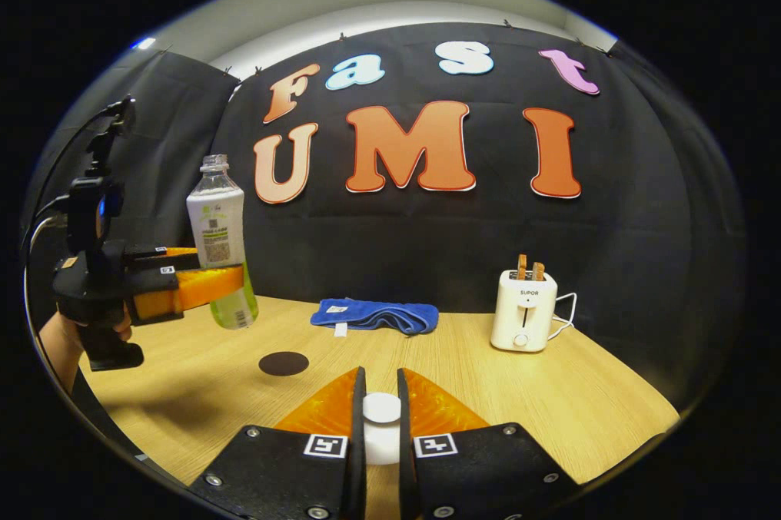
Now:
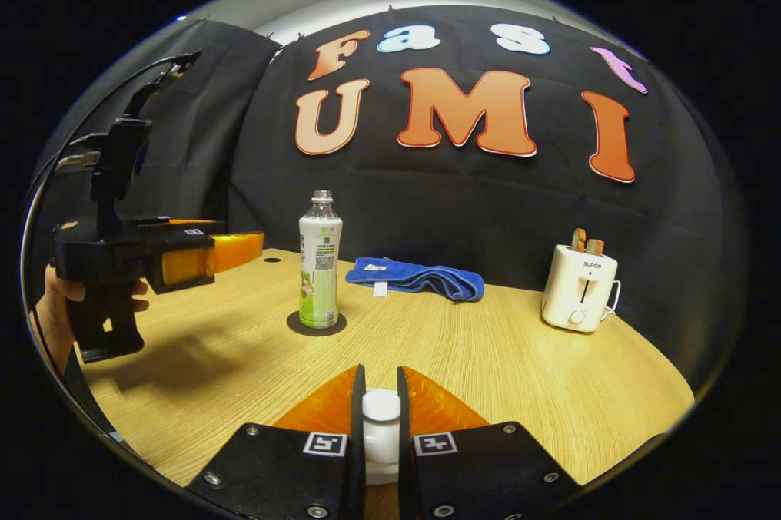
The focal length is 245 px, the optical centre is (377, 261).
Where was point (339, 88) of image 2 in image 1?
[291, 133]
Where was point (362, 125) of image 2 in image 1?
[314, 172]
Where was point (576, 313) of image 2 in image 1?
[519, 337]
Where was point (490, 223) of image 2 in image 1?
[438, 258]
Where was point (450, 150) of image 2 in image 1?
[395, 192]
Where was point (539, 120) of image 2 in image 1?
[477, 150]
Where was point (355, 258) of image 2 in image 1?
[319, 300]
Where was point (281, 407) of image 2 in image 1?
hidden
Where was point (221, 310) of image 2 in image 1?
[203, 357]
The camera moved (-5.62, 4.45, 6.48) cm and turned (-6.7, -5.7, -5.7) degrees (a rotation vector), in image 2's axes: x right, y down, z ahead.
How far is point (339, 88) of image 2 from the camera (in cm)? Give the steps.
Same point in image 1: (291, 133)
Lens distortion: too large to triangulate
Depth by eye ≈ 64.3 cm
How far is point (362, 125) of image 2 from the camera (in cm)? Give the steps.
Same point in image 1: (314, 172)
Lens distortion: too large to triangulate
Depth by eye ≈ 65.2 cm
